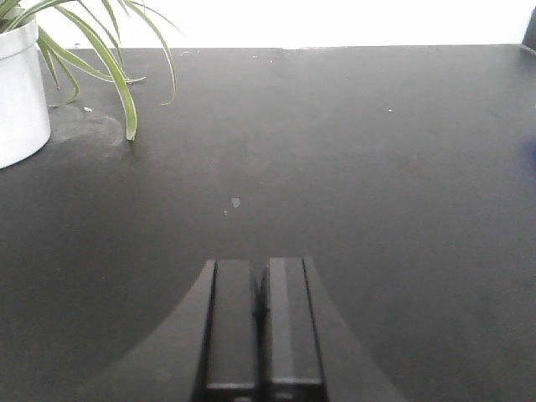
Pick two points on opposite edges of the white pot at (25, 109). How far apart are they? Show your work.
True size ≈ 13.6 cm
Edge pixels: (25, 25), (25, 157)
Size in pixels = 157 − 25 = 132 px
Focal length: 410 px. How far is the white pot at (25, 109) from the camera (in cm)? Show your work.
Depth = focal length × true size / size in pixels = 410 × 13.6 / 132 = 42.2 cm
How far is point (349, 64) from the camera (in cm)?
68.1
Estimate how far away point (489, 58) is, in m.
0.700
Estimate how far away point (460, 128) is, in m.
0.491
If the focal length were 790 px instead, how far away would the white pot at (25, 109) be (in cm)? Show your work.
Depth = focal length × true size / size in pixels = 790 × 13.6 / 132 = 81.4 cm
